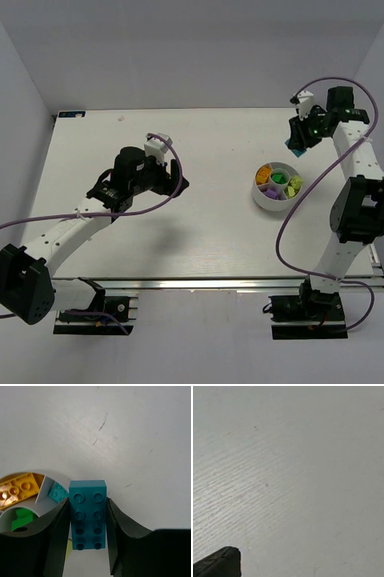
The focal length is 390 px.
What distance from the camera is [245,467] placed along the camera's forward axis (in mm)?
347

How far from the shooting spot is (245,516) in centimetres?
33.5

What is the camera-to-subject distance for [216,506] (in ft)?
1.092

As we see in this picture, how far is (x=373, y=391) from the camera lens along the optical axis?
0.393 m

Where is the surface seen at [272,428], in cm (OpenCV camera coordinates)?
(-1.3, -4.8, 36.2)

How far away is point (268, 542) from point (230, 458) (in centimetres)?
8.0

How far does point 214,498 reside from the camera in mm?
334

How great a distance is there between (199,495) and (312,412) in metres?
0.129

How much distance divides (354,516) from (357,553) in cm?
3.5

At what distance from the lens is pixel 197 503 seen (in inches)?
13.03

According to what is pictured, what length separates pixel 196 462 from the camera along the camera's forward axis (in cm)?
34.0

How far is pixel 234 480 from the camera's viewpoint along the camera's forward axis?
1.121 feet

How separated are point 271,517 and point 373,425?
13.8 cm

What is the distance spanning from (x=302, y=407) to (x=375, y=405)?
0.075 metres

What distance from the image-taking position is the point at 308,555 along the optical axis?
1.097ft

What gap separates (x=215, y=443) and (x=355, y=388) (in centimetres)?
14.9

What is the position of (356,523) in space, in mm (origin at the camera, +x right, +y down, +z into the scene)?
(63, 39, 350)

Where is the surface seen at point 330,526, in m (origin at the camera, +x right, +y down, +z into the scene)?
(0.037, 0.041, 0.345)
